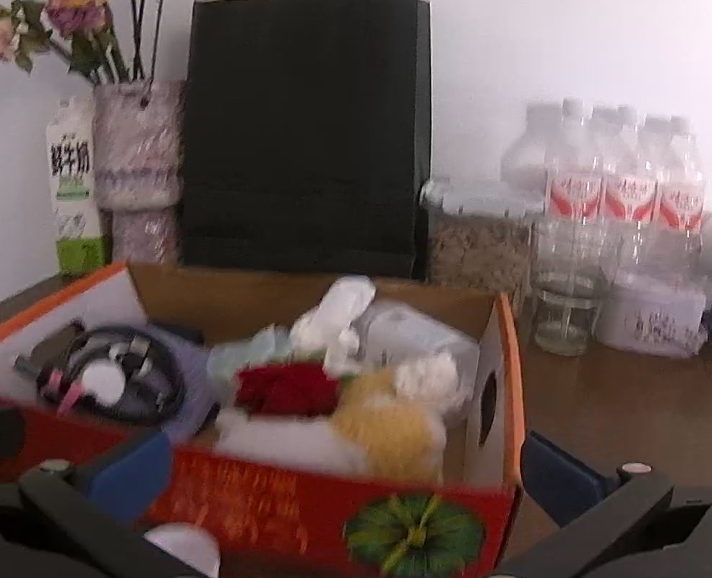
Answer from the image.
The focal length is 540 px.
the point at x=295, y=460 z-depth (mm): 242
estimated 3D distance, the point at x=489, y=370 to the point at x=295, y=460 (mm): 156
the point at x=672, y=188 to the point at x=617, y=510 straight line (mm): 534
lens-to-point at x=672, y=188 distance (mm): 493
